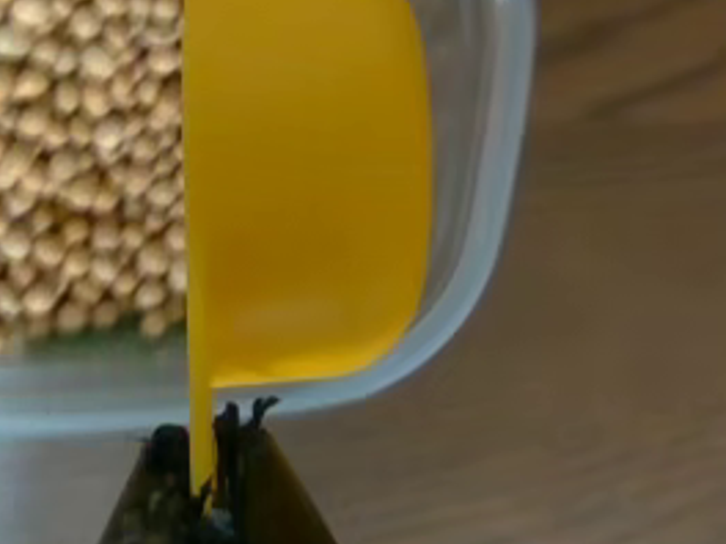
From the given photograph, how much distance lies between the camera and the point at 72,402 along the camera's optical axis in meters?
0.175

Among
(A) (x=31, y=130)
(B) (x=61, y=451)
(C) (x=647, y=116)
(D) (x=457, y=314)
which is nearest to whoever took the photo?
(A) (x=31, y=130)

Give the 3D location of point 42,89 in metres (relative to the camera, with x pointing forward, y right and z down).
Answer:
(0.166, -0.063, -0.036)

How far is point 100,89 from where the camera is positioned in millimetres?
173

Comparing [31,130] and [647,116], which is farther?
[647,116]

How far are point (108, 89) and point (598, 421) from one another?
0.732 feet

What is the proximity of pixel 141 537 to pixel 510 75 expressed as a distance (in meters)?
0.135

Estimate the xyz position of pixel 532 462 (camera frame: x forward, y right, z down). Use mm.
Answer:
(331, 55, 64)

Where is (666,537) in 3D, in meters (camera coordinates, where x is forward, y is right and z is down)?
(0.371, 0.109, 0.097)

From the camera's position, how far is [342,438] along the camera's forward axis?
297 mm

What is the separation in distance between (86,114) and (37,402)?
59mm

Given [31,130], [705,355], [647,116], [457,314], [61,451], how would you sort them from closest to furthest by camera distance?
1. [31,130]
2. [457,314]
3. [61,451]
4. [647,116]
5. [705,355]

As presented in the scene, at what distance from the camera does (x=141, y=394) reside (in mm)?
182

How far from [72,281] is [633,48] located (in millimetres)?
181

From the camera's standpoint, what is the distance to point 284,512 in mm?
79

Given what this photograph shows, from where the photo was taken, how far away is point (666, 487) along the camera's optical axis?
36.0 centimetres

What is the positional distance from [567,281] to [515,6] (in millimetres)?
142

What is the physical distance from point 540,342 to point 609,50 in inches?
3.76

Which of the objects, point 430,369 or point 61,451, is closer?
point 61,451

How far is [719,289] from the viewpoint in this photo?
32.9cm

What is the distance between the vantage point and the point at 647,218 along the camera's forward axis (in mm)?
305

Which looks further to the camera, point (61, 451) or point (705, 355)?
point (705, 355)

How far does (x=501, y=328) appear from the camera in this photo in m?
0.302
